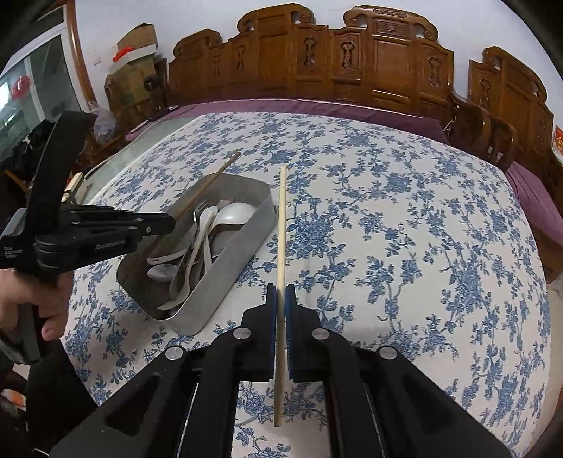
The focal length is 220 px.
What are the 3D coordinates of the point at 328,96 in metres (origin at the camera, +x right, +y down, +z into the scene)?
(0.273, -0.803, 1.018)

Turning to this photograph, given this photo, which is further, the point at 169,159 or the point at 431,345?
the point at 169,159

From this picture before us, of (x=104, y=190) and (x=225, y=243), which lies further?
(x=104, y=190)

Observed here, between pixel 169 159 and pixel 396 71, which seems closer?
pixel 169 159

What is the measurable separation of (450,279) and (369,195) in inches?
7.07

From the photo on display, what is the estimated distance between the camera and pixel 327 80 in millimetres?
965

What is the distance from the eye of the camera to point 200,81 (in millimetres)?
1290

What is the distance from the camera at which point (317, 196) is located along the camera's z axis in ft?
1.078

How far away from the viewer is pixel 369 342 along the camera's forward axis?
185 mm

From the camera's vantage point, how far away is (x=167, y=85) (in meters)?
1.399

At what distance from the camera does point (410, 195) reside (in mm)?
312

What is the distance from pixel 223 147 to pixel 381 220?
15.78 inches

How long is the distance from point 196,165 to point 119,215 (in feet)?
1.020

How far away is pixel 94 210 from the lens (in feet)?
0.507

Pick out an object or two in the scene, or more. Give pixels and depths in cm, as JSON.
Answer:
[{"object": "pale chopstick", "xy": [280, 247], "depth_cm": 14.5}, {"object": "tray", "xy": [242, 233], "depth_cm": 23.1}]

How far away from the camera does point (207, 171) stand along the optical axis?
0.417 metres

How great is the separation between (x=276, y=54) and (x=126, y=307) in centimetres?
144.6

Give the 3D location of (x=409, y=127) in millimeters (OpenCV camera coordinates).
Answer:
(584, -502, 762)
